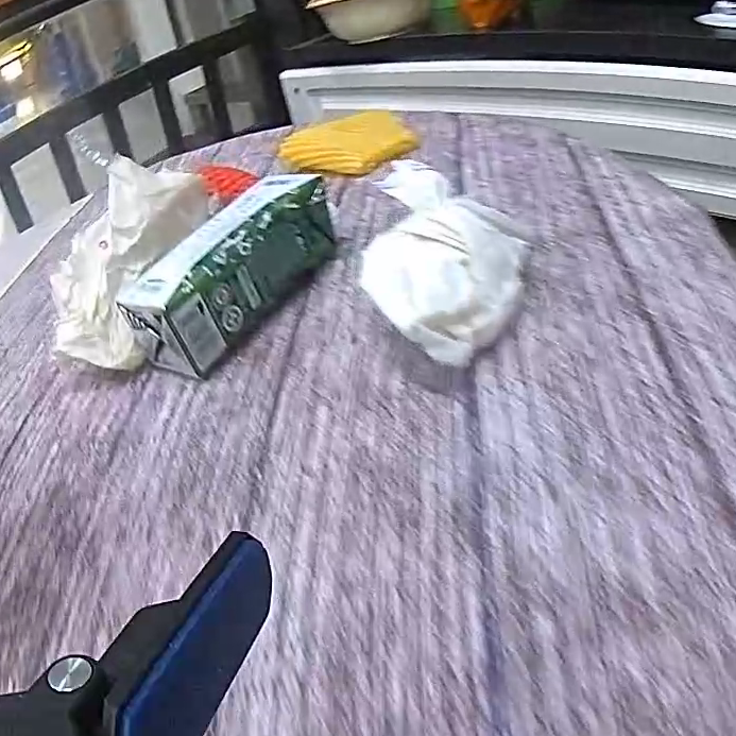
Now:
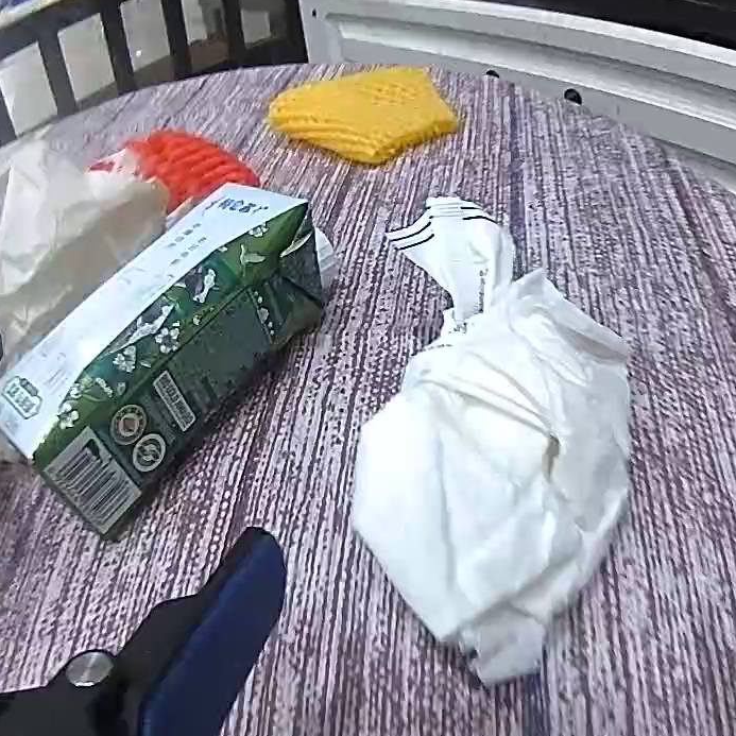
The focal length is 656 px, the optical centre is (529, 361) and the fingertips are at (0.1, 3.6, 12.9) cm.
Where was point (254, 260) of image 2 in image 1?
[293, 207]
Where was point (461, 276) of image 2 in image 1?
[418, 194]
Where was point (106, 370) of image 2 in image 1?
[209, 263]
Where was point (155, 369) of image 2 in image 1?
[238, 263]
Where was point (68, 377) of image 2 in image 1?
[184, 269]
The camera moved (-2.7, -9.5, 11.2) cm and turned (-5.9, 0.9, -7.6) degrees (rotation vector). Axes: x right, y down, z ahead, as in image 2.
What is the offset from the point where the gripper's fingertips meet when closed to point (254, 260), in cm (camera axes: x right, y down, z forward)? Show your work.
In image 1: (293, 207)
Lens distortion: too large to triangulate
Depth by eye: about 18.9 cm
Right of the camera: about -8.5 cm
Down from the camera: about -3.1 cm
Offset = (right, down, depth) - fingertips = (-8.5, -3.1, 18.9) - (0.1, 3.6, 12.9) = (-8.6, -6.7, 6.0) cm
Would the fingertips close on that exact spot? no
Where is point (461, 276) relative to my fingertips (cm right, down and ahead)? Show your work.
In image 1: (418, 194)
Lens distortion: small
With the camera's turn undone = (418, 194) rotated by (5.9, -0.9, 7.6) degrees = (432, 105)
Shift in y = 105 - 276 = -171 px
Pixels from centre = 105 - 361 = -256 px
Depth = (focal length * move down - pixels from centre * move ahead) / shift = (656 * (-9.5) - (-256) * 11.2) / (-171) = (-6232 - (-2867.2)) / (-171) = -3364.8 / (-171) = 19.7 cm
Right of the camera = (x - centre x) * depth / focal length = (461 - 529) * 19.7 / 656 = -2.0 cm
Down from the camera = (y - centre y) * depth / focal length = (276 - 361) * 19.7 / 656 = -2.6 cm
Offset = (right, down, depth) - fingertips = (-2.0, -2.6, 19.7) - (0.1, 3.6, 12.9) = (-2.1, -6.2, 6.8) cm
Would the fingertips close on that exact spot? no
